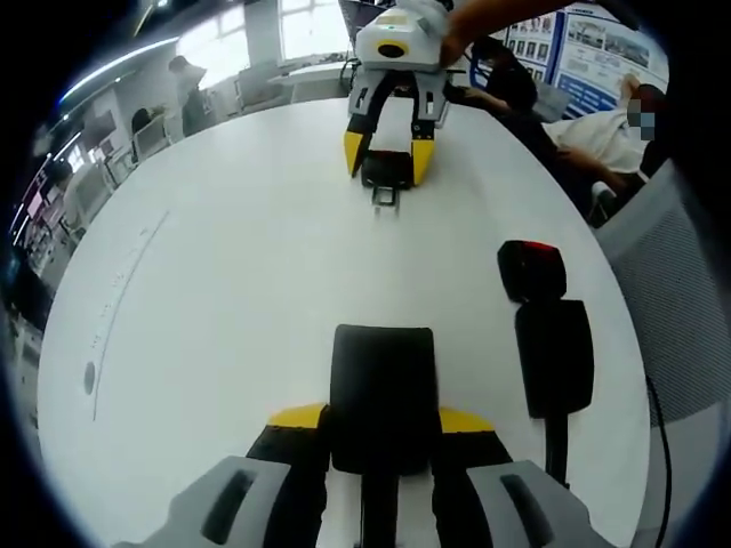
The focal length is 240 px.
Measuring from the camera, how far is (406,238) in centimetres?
19.3

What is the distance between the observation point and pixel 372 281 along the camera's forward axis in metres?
0.17

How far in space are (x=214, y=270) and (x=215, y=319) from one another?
0.05 metres

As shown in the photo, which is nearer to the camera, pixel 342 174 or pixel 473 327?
pixel 473 327

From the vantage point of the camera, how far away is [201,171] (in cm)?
29.1

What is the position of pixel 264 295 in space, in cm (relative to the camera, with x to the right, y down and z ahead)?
(-8.2, 0.0, 16.4)

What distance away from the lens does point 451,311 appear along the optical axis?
158 mm

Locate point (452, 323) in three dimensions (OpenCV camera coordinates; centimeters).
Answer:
(5.0, 1.9, 15.3)

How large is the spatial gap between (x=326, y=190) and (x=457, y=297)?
16.9 cm

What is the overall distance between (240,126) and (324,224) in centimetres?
50.5

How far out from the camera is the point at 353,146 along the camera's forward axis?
21.9 cm

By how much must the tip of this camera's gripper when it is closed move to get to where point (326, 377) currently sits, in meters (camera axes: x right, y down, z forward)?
(-0.033, -0.010, 0.019)

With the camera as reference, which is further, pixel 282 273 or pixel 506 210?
pixel 506 210

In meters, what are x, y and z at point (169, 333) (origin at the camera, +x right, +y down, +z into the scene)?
(-0.170, 0.032, 0.144)

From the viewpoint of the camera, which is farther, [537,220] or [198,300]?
[537,220]

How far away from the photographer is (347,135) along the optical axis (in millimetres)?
215

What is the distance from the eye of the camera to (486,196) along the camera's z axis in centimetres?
23.0

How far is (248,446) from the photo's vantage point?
0.11 metres

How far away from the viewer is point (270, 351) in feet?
0.47

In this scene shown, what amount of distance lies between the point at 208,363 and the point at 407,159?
253 millimetres

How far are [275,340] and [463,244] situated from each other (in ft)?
0.53

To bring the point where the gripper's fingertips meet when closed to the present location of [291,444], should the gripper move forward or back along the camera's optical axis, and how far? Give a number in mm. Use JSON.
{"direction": "back", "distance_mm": 44}

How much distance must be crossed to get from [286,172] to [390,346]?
25.5 centimetres

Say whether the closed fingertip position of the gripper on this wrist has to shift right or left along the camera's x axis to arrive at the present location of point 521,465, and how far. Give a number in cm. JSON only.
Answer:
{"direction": "right", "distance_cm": 4.3}

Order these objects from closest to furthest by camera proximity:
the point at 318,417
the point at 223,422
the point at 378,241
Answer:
the point at 318,417 < the point at 223,422 < the point at 378,241

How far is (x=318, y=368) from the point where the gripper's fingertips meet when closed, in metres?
0.05

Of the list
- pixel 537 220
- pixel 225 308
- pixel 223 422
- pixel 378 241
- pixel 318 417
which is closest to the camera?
pixel 318 417
